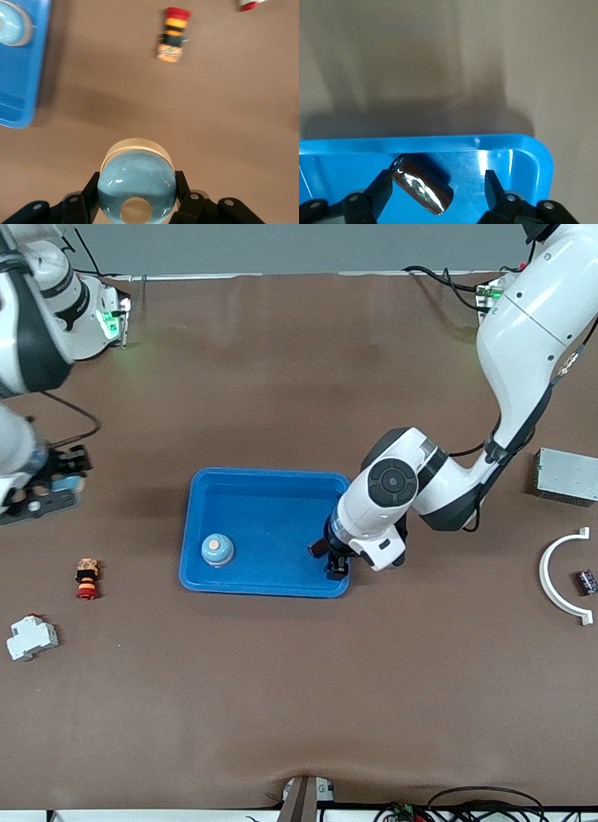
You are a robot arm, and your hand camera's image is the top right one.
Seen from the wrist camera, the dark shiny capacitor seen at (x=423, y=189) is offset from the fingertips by 0.5 inches to the left.
